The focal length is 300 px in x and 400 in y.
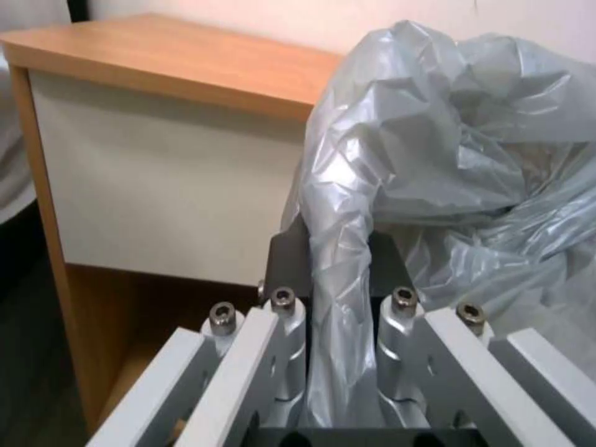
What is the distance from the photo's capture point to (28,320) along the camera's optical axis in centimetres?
46.3

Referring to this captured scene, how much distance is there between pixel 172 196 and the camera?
26.9 centimetres

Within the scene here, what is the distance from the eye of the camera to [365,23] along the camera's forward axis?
527 millimetres

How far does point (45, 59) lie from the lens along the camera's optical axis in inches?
8.38

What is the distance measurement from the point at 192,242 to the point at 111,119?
10.2 centimetres

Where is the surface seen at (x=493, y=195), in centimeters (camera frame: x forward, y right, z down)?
(15.2, 9.8, -1.0)

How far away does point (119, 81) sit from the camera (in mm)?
218

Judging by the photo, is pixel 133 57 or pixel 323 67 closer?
pixel 133 57

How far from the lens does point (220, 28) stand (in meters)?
0.508

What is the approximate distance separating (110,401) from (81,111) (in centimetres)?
34.9

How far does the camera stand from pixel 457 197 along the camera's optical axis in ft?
0.474

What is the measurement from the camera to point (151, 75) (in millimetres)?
217

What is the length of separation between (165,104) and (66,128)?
3.30 inches

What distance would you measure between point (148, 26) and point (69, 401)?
455 millimetres

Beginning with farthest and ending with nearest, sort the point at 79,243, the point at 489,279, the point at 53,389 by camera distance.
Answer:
1. the point at 53,389
2. the point at 79,243
3. the point at 489,279

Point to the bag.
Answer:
[434,154]

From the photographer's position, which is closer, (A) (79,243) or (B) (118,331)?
(A) (79,243)

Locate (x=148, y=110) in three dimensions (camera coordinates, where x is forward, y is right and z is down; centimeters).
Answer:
(23.7, -11.8, -6.6)
